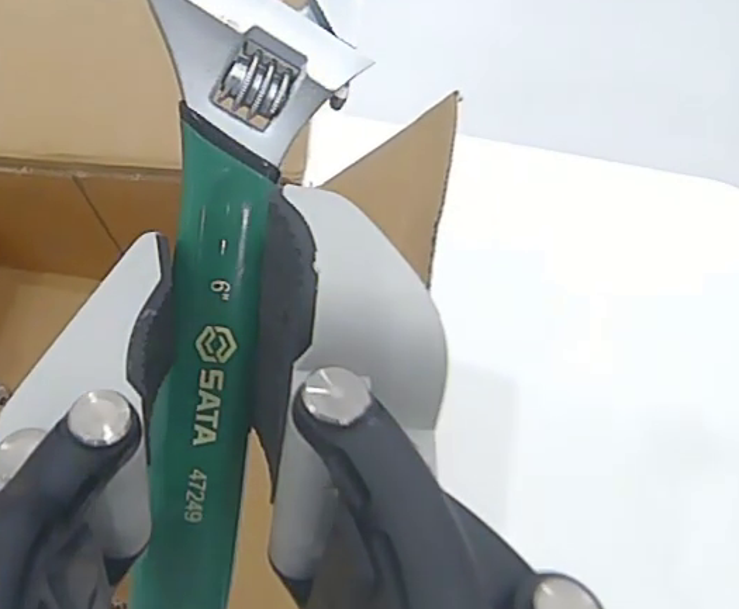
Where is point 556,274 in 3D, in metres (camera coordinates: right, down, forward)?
(0.129, -0.021, 0.512)

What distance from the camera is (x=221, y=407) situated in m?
0.125

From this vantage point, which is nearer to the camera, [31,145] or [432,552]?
[432,552]

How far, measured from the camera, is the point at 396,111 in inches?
54.56

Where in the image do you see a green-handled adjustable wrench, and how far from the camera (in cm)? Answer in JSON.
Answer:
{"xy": [210, 321], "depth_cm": 12.2}

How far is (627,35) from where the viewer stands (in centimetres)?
145.4

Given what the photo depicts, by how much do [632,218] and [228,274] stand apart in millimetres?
465

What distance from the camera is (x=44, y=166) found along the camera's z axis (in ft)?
1.158

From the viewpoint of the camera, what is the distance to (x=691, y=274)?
508mm

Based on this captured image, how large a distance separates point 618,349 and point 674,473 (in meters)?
0.083

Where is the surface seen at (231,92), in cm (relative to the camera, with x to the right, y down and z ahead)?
(-2.5, -3.9, 11.9)

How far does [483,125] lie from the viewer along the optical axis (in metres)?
1.365

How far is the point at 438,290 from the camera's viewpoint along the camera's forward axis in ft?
1.673

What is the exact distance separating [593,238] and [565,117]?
0.925 m

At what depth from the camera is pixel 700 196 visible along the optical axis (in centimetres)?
53.4

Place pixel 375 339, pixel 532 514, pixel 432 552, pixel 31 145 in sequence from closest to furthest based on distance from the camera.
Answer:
pixel 432 552
pixel 375 339
pixel 31 145
pixel 532 514

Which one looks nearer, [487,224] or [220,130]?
[220,130]

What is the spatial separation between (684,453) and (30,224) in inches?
17.89
